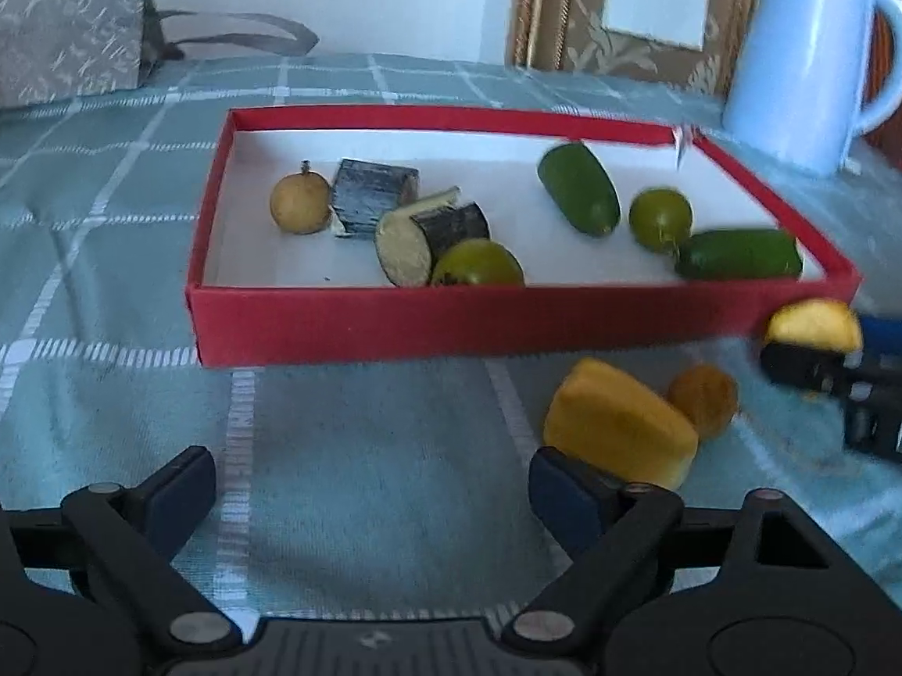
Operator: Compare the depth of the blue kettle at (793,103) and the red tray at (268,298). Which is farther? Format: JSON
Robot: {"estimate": "blue kettle"}
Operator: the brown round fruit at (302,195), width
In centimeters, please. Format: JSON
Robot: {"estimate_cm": 3.0}
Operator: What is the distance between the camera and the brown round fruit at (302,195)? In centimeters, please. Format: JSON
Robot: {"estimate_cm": 25.4}
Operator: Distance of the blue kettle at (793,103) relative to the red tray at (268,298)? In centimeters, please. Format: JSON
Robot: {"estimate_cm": 57.2}
